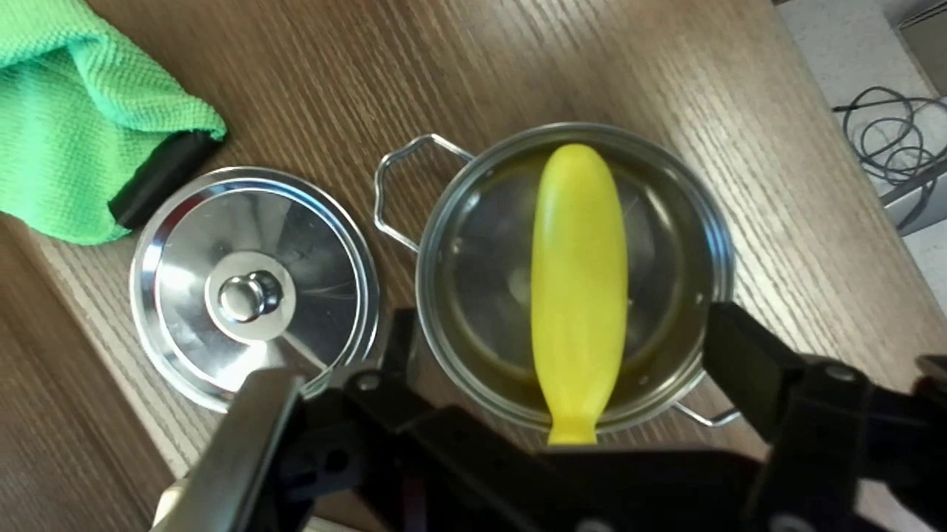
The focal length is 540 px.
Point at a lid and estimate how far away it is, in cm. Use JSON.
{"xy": [254, 279], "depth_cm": 21.7}
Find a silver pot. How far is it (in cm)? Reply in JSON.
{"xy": [471, 281], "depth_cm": 20.4}
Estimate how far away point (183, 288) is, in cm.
22.1
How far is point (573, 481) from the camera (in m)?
0.083
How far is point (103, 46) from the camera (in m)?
0.186
